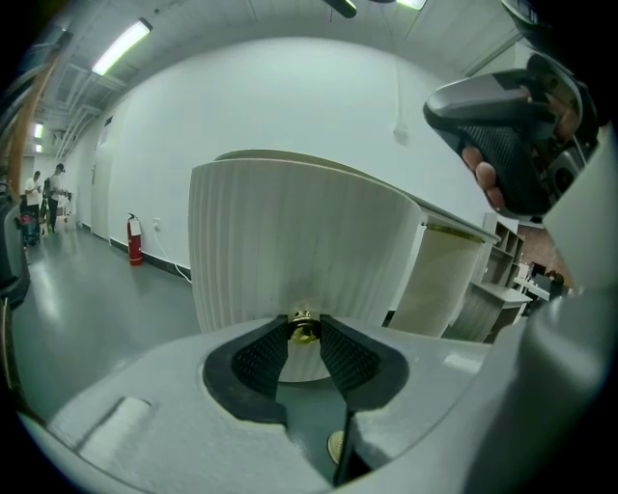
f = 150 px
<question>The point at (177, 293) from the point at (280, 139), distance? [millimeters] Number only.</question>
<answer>1292</answer>
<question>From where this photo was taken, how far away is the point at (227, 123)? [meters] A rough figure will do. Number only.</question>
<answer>0.74</answer>
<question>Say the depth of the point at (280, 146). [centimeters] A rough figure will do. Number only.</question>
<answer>78</answer>
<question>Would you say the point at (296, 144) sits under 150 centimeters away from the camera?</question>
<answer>Yep.</answer>
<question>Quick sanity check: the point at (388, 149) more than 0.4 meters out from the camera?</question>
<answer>Yep.</answer>
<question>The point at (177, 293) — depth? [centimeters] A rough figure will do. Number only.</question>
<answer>84</answer>
